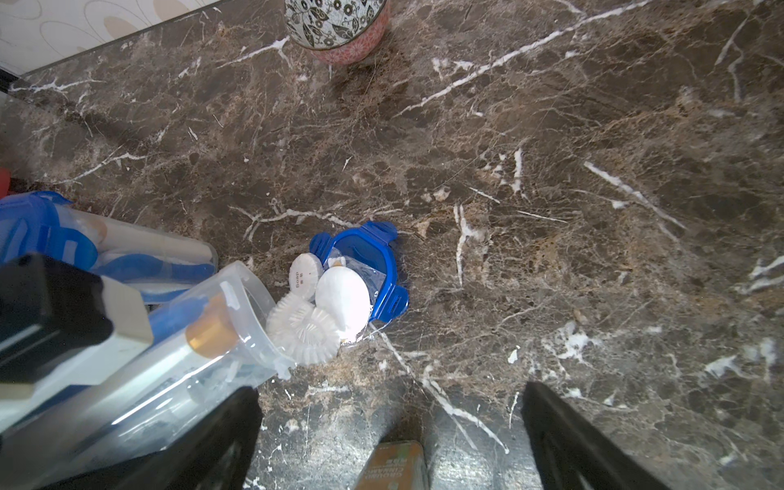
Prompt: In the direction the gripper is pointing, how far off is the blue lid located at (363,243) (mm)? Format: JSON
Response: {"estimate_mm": 151}

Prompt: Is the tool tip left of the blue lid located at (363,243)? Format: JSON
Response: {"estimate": false}

